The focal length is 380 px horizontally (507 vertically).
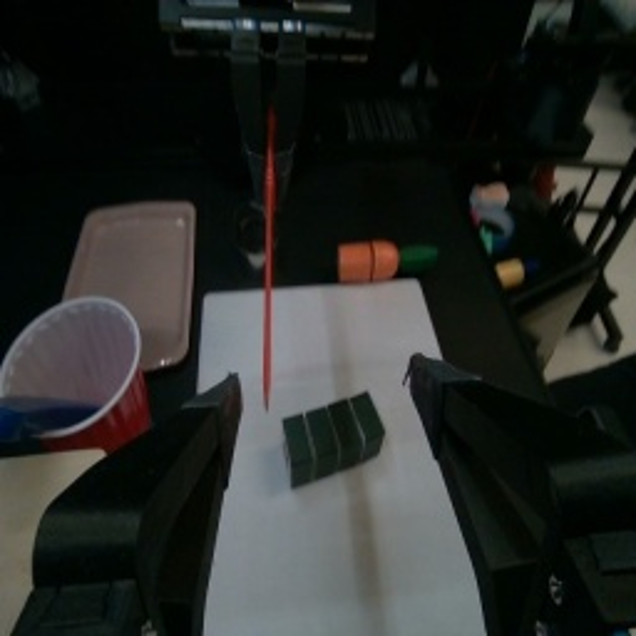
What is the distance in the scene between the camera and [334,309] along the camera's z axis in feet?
1.744

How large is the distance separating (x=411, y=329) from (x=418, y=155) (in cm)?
34.1

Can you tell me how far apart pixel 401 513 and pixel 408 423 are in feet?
0.271

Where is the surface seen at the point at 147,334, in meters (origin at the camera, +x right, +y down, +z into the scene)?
(-0.213, 0.014, 0.471)

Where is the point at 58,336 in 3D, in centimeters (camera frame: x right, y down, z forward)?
(-23.6, 1.2, 34.2)

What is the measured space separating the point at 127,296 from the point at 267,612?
34.5cm

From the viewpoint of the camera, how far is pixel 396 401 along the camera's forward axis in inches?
17.84

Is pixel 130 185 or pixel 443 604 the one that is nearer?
pixel 443 604

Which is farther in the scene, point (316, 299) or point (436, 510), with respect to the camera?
point (316, 299)

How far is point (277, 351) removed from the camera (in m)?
0.488

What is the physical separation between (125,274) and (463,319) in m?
0.467

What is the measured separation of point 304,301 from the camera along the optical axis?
1.761 ft

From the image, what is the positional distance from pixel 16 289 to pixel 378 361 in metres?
0.482

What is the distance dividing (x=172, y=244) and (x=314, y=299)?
0.733 ft

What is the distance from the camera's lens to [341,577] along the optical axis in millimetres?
344

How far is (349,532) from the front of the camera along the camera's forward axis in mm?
366

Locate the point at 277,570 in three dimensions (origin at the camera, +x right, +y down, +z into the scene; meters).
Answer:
(-0.039, 0.170, 0.345)

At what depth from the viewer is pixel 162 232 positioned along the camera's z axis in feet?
1.896

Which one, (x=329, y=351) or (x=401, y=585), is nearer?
(x=401, y=585)

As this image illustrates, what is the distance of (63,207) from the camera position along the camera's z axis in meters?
0.604

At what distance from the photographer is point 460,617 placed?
33.0cm
